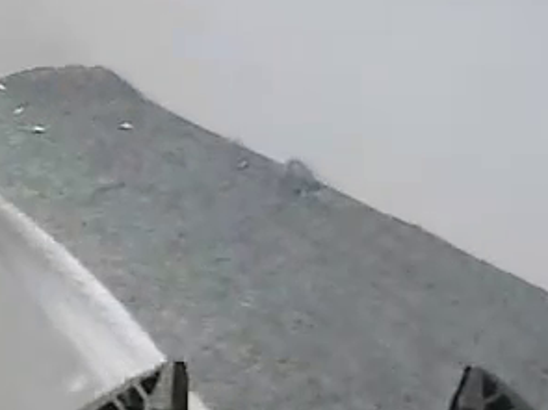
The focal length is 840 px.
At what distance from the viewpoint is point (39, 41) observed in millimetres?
869

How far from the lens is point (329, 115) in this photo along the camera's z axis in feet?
2.02

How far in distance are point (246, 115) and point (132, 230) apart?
176mm

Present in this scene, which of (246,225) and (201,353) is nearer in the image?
(201,353)

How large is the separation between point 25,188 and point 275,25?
219mm

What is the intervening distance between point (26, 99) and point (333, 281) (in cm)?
35.0

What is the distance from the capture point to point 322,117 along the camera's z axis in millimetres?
619

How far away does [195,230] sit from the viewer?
545mm

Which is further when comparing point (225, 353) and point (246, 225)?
point (246, 225)

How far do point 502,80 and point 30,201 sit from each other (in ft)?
1.04

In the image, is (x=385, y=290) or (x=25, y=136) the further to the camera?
(x=25, y=136)

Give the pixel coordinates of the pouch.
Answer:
(23,327)

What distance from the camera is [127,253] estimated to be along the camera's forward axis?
517 mm

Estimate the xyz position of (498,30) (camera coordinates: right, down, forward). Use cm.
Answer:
(13.5, -10.5, 50.7)

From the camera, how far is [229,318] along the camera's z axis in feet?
1.52

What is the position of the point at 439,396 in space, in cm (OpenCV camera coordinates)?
(8.3, 9.6, 42.1)

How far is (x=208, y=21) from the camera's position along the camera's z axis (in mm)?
680

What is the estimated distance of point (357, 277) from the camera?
51.0 centimetres
